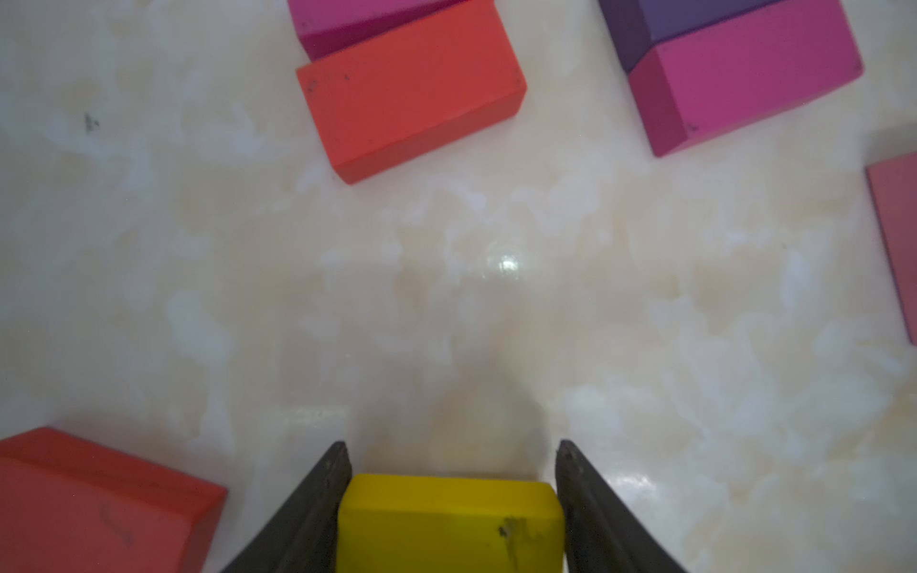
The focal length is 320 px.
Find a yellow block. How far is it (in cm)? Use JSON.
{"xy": [412, 524], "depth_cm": 7.7}
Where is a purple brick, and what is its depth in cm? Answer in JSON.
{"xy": [645, 22], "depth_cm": 9.4}
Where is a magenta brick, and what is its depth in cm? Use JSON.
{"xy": [752, 66], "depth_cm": 9.4}
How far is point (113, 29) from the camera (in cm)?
10.2
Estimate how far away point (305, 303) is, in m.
0.102
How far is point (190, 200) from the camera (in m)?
0.101
